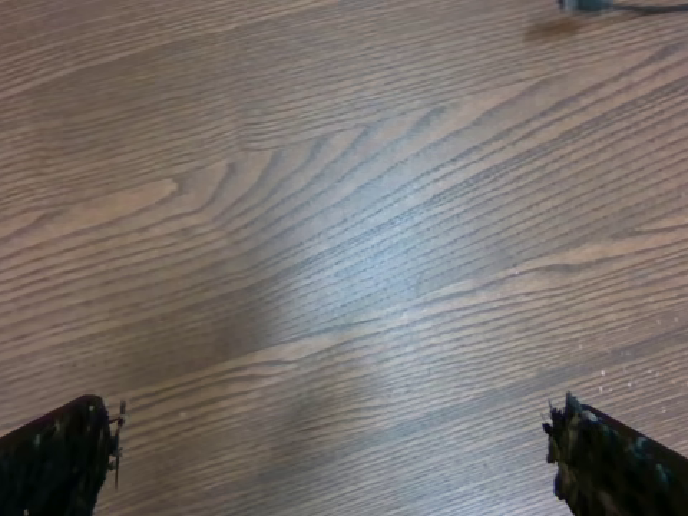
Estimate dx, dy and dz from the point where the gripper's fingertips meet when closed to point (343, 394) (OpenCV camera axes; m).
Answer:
(0.001, 0.053, 0.200)

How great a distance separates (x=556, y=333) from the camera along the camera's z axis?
0.31m

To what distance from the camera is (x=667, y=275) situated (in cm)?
32.0

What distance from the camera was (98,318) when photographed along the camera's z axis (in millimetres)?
288

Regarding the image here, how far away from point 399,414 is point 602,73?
27.8cm

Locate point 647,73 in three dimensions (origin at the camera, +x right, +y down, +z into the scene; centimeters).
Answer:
(21.9, -13.3, 33.5)

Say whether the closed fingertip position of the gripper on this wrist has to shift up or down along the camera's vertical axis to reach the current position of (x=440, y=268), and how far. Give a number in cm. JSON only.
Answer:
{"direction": "up", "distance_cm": 2.7}

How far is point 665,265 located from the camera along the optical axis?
0.32 metres

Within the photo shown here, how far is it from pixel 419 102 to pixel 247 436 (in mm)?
246

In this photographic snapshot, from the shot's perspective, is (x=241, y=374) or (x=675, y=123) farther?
(x=675, y=123)

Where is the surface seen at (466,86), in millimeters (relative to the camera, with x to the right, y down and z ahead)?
(85, -119, 323)

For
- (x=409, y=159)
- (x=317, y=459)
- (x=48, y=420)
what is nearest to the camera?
(x=48, y=420)

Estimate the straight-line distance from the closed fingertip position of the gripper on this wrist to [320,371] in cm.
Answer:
20.4

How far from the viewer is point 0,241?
0.944ft

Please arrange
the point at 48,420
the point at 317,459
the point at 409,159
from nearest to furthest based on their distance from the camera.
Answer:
the point at 48,420
the point at 317,459
the point at 409,159

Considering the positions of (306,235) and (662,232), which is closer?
(306,235)

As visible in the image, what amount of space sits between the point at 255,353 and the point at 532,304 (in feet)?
0.60

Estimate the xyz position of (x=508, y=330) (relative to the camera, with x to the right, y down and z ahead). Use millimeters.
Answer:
(108, 48, 308)

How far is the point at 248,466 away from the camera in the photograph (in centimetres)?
28.6

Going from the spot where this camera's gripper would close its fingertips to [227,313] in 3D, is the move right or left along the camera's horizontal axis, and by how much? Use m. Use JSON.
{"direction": "left", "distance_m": 0.072}

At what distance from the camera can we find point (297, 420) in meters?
0.29

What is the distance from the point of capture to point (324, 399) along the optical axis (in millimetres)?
294

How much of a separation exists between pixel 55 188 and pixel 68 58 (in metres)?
0.09

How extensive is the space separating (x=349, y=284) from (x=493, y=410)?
124 millimetres

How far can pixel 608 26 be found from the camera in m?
0.34

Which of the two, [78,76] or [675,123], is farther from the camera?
[675,123]

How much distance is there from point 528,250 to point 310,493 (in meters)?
0.21
